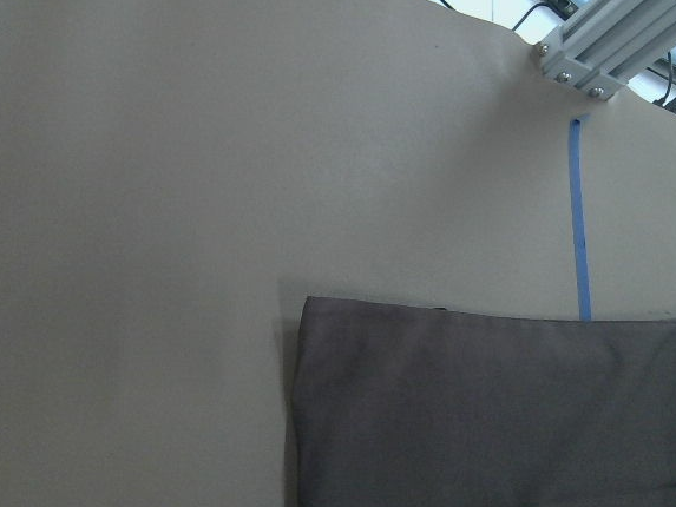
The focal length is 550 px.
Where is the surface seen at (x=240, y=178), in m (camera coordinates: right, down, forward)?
(-0.053, -0.040, 0.294)

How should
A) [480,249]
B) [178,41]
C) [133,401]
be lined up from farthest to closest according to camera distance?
[480,249]
[178,41]
[133,401]

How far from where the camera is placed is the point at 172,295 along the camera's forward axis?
25.9 cm

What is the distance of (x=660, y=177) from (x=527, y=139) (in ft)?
0.43

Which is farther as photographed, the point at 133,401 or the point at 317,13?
the point at 317,13

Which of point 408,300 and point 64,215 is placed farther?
point 408,300

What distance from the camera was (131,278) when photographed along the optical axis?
0.25 metres

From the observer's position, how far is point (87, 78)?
0.28m

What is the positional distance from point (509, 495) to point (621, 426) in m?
0.10

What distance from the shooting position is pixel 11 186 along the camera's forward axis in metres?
0.25

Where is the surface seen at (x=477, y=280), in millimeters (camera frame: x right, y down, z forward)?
(84, 16, 333)

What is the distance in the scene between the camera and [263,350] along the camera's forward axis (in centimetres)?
26.7

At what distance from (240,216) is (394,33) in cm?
18.4

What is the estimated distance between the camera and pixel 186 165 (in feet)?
0.93

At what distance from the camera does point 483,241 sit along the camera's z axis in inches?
13.60

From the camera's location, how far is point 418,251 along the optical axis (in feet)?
1.06

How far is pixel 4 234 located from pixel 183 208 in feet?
0.26

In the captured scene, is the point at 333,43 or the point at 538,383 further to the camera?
the point at 333,43

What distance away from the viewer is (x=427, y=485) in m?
0.27

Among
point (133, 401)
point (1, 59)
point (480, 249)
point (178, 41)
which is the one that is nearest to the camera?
point (133, 401)

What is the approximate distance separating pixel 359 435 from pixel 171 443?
0.09 m

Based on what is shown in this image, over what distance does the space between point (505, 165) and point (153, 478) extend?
0.29m

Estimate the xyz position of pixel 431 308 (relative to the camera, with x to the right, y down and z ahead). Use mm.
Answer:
(53, 31, 312)
